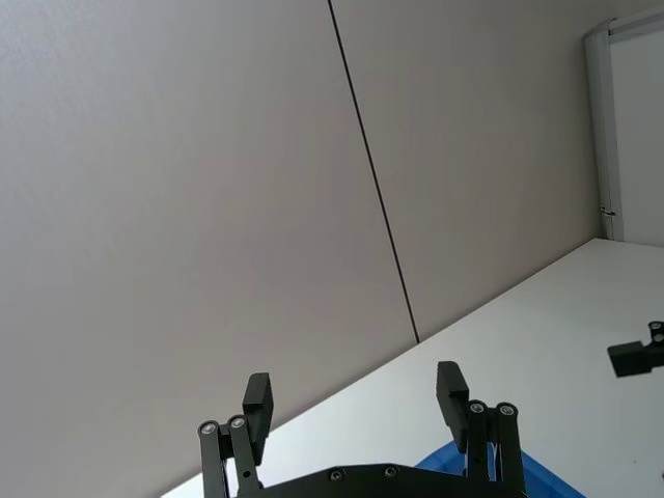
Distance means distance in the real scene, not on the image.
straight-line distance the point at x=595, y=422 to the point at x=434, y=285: 10.4 inches
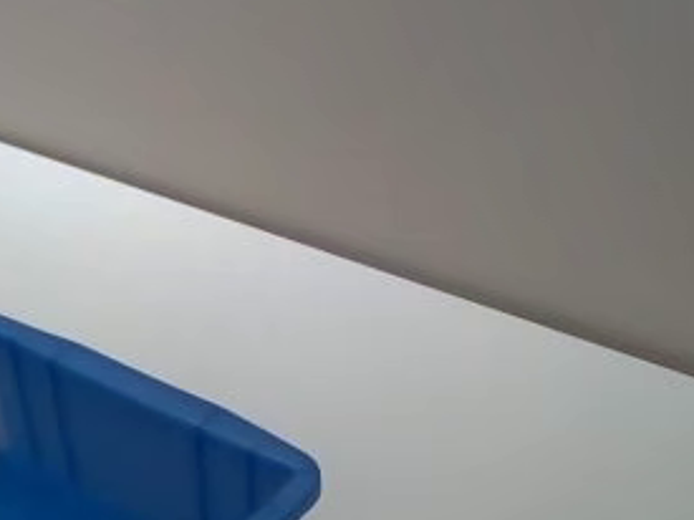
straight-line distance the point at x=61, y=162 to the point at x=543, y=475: 16.7 inches
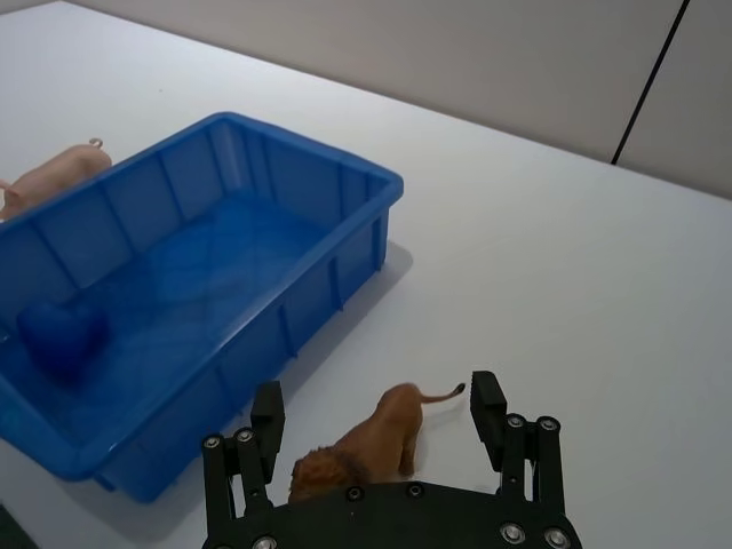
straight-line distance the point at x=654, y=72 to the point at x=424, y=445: 14.5 inches
